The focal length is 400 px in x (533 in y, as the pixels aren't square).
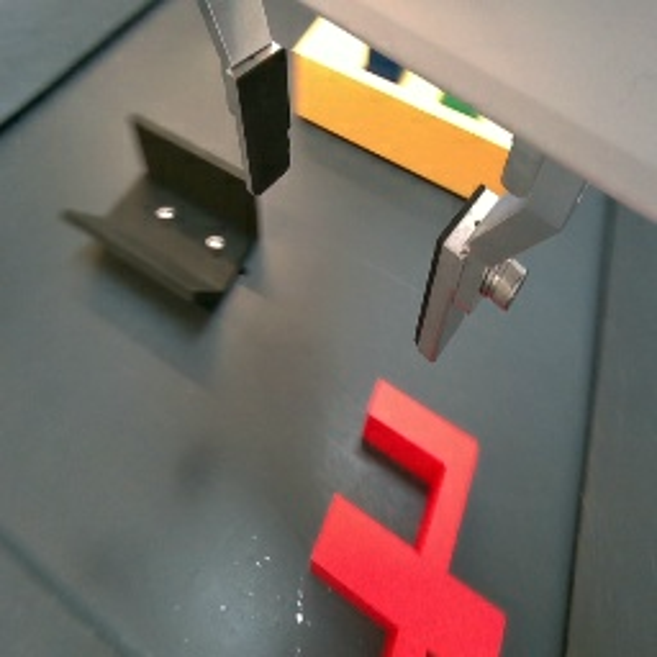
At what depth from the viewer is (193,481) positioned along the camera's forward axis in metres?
0.26

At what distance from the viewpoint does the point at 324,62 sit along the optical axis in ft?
1.19

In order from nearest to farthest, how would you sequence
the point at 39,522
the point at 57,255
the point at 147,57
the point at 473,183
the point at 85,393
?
the point at 39,522 → the point at 85,393 → the point at 57,255 → the point at 473,183 → the point at 147,57

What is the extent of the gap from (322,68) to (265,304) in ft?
0.58

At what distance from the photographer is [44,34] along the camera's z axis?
40.1 cm

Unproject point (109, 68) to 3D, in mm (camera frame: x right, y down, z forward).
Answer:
(-230, -212, 430)

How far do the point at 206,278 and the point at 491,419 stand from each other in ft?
0.75

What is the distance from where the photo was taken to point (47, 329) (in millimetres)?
296

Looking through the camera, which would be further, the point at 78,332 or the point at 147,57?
the point at 147,57

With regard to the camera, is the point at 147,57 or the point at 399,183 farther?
the point at 147,57

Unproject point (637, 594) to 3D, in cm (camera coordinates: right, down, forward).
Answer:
(17.0, 10.7, 21.4)

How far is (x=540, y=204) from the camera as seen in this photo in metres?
0.09

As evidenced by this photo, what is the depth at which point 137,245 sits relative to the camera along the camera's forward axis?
0.31 metres

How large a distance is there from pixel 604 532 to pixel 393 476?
126 millimetres

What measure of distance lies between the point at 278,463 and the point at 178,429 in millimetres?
70

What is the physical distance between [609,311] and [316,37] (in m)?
0.31

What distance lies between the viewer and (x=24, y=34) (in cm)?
39.0

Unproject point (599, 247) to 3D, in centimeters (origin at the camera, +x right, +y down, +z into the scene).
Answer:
(25.2, -5.5, 36.0)

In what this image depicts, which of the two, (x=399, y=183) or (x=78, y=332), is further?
(x=399, y=183)

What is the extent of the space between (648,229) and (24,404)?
48.9 cm

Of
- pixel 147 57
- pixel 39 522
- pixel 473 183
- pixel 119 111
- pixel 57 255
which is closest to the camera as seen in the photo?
pixel 39 522

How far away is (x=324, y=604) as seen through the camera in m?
0.23

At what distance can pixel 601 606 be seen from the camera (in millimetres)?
220
